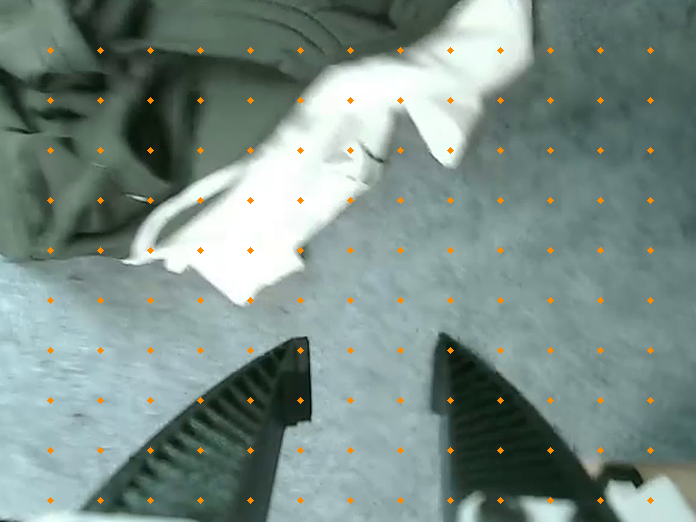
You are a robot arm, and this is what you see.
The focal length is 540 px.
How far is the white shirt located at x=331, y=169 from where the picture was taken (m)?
0.237 m.
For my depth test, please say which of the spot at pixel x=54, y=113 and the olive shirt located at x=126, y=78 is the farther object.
The spot at pixel x=54, y=113.
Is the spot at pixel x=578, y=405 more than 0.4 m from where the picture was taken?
No.
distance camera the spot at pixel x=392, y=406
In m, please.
0.267 m.
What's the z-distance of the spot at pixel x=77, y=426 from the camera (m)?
0.317 m.
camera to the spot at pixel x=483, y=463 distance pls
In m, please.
0.089 m.
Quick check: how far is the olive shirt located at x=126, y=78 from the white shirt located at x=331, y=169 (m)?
0.092 m.
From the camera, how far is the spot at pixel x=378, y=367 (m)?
0.266 m.
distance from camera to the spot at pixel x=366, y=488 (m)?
0.276 m.
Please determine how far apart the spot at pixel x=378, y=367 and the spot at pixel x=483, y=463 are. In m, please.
0.178 m.
